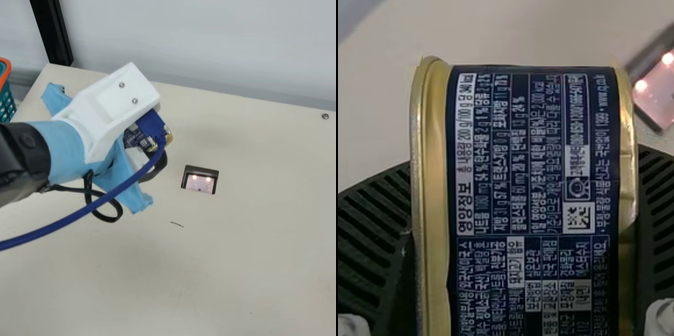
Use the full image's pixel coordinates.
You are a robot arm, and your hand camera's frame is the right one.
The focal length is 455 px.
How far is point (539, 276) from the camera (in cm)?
9.7
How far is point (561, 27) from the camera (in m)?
0.336
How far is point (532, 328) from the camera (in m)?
0.098
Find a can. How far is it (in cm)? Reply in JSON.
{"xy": [535, 252], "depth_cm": 9.7}
